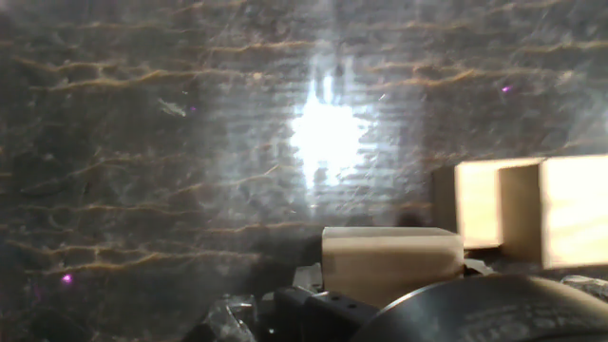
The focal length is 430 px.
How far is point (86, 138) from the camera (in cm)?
35.0
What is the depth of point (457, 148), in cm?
35.7
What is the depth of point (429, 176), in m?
0.356
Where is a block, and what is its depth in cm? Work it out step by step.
Location: (465, 181)
Edges: (486, 160), (491, 247)
Apparent size = √((491 − 486)² + (247 − 160)²) = 87 px
True size ≈ 6.0 cm
Distance = focal length × true size ÷ apparent size = 430 × 6.0 ÷ 87 = 29.7 cm
